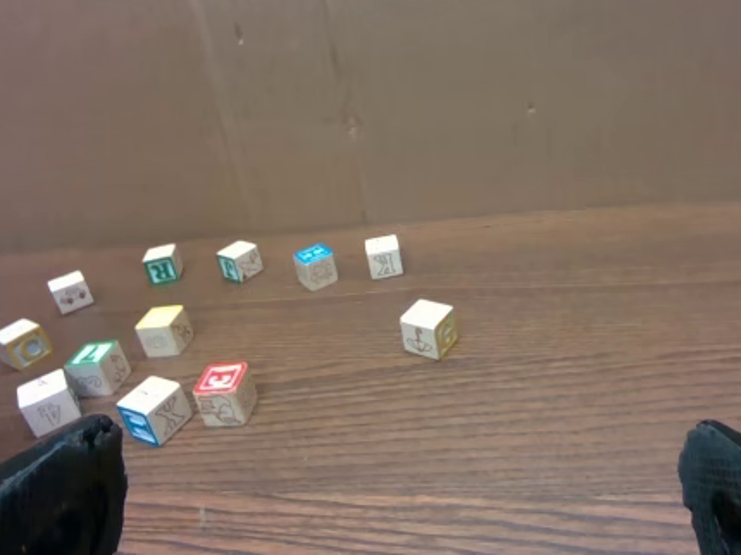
Input: which way should the gripper go, right or left, to give the red-faced cube at (226, 388) more room?
Output: right
Input: Is the green-bordered white cube at (97, 367) on the right-hand or left-hand side of the red-faced cube at (226, 388) in this picture?
Output: left
